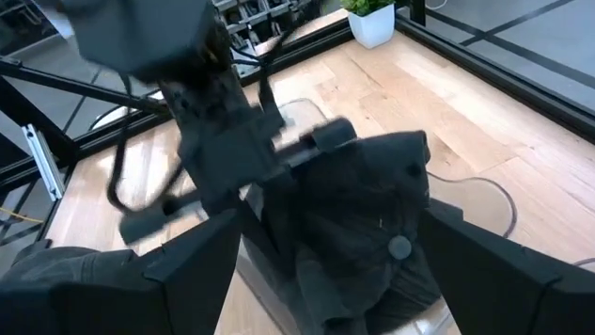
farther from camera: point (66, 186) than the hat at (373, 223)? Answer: Yes.
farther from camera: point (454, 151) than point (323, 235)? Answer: Yes.
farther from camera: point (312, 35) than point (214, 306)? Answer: Yes.
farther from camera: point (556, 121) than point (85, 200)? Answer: No.
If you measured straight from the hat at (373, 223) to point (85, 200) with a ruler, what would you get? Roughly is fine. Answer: 53 centimetres.
